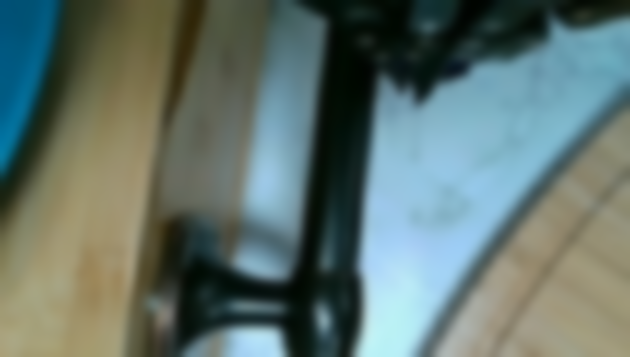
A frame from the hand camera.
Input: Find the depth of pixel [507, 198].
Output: 9.4 inches
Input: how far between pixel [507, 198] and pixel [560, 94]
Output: 2.5 inches
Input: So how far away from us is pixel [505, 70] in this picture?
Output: 9.8 inches
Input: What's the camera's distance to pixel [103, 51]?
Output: 4.6 inches
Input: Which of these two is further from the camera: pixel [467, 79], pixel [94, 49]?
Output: pixel [467, 79]
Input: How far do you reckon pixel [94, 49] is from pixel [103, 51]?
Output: 0.1 inches
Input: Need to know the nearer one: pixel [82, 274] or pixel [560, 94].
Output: pixel [82, 274]
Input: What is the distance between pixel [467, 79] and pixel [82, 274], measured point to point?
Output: 8.2 inches
